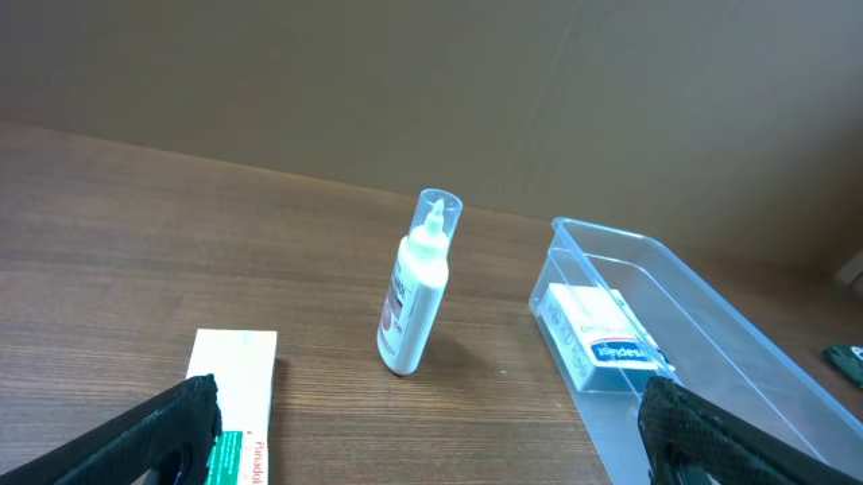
1. Pulling the container near column 732, row 368 to centre it in the picture: is the leading edge its left or right side?
left
2. Which vertical edge of the frame is not the closest one to the container near column 732, row 368, right or left?
left
